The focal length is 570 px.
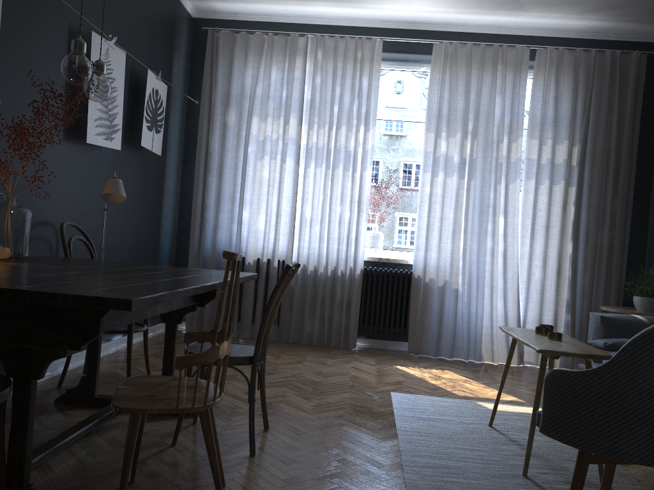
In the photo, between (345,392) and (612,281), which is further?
(612,281)

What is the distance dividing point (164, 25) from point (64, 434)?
11.7 ft

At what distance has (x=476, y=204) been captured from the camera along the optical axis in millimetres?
4980

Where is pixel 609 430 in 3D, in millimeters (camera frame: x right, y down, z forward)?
(808, 506, 1618)

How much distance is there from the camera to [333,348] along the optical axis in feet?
16.5

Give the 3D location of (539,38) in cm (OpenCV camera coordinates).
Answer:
(191, -194, 511)

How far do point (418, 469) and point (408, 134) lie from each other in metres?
3.70

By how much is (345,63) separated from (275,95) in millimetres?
687

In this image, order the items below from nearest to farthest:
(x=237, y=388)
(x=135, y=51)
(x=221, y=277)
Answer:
1. (x=221, y=277)
2. (x=237, y=388)
3. (x=135, y=51)

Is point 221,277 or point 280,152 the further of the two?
point 280,152

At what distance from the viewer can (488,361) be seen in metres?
4.93

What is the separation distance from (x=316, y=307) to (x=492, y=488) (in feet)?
9.72

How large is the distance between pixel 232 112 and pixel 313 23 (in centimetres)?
112

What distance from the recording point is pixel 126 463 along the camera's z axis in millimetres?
1722

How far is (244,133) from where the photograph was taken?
5.16 metres

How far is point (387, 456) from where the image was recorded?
248 cm

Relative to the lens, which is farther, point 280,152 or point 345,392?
point 280,152

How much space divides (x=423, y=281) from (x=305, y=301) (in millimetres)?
1059

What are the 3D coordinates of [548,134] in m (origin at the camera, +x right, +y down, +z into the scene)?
(1.94, -1.05, 4.94)

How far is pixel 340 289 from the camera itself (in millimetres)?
5062

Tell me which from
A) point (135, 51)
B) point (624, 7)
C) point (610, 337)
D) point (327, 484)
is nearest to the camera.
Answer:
point (327, 484)

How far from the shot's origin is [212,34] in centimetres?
513

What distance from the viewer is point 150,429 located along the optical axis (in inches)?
102
